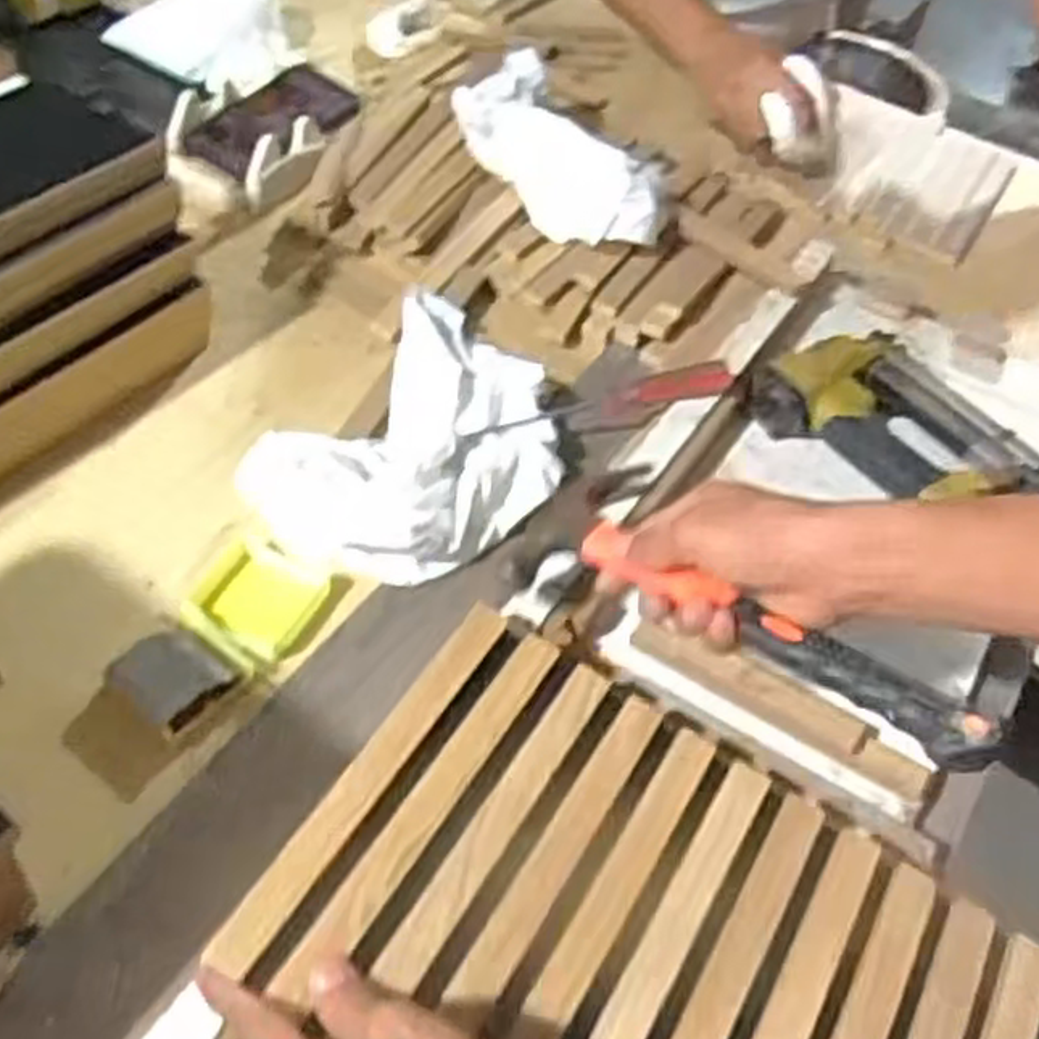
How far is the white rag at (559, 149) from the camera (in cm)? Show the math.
Edge pixels: (476, 81), (651, 247)
Real span ≈ 20.0 cm
Span in pixels = √((651 - 476)² + (247 - 81)²) = 241 px
Focal length ≈ 1120 px
Distance from the camera = focal length · real span / span in pixels = 1120 · 20.0 / 241 = 92.9 cm
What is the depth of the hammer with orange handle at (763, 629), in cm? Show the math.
Edge pixels: (532, 533), (1001, 731)
Real span ≈ 25.5 cm
Span in pixels = √((1001 - 532)² + (731 - 533)²) = 509 px
Distance from the camera = focal length · real span / span in pixels = 1120 · 25.5 / 509 = 56.1 cm
